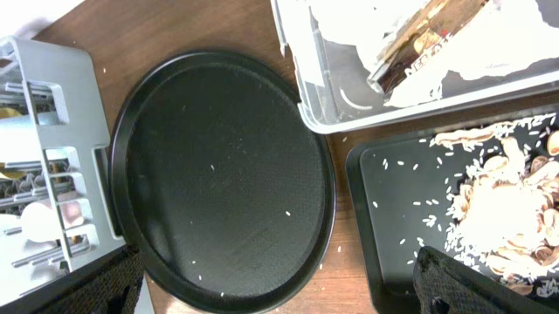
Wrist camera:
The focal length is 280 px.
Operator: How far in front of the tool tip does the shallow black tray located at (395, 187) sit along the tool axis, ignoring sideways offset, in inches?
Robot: 7.5 inches
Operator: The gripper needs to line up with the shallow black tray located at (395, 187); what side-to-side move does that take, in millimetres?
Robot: 124 millimetres to the right
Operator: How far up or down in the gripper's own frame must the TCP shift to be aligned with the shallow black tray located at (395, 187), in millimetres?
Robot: 83 millimetres down
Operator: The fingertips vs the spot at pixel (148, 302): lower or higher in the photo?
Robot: higher
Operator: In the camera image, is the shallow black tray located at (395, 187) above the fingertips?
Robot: yes
